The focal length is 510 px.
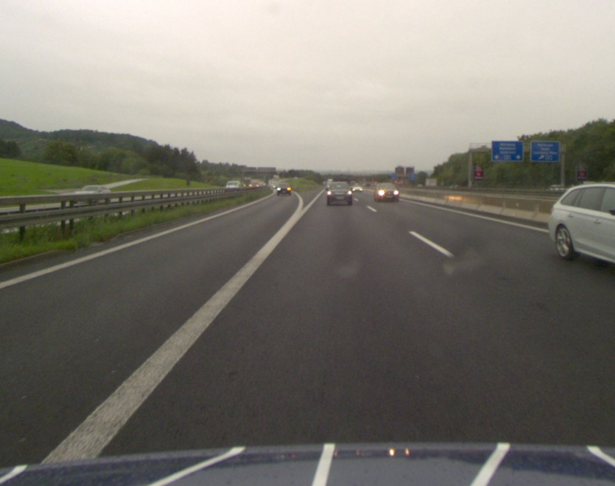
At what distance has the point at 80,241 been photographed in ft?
48.2

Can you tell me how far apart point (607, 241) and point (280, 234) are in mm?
10468

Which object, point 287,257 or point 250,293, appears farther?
point 287,257

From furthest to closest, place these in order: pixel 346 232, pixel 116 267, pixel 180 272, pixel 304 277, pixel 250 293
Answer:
1. pixel 346 232
2. pixel 116 267
3. pixel 180 272
4. pixel 304 277
5. pixel 250 293

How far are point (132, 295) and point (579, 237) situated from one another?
7.51 meters

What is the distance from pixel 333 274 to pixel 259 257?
2.82 m

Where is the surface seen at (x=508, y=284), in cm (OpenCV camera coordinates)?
(320, 63, 810)

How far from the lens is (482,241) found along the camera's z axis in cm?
1355

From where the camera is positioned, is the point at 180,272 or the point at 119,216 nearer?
the point at 180,272

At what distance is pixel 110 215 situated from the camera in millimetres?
17973

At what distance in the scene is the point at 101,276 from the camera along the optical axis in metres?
10.0

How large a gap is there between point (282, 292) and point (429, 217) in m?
15.4

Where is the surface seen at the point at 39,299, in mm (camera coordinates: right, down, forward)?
(-4040, 815, 8160)

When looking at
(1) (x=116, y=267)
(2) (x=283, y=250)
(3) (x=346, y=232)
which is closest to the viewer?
(1) (x=116, y=267)

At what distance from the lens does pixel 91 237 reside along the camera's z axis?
618 inches

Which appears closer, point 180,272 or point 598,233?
point 598,233

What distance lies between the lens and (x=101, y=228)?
17.0 m

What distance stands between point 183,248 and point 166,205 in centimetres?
1104

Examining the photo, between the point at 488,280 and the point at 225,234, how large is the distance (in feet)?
33.4

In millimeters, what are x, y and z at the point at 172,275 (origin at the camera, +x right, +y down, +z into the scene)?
(-2504, 563, 9913)

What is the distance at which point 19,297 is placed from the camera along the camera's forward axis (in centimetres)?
831

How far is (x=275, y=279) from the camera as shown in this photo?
918cm

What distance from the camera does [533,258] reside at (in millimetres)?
10414
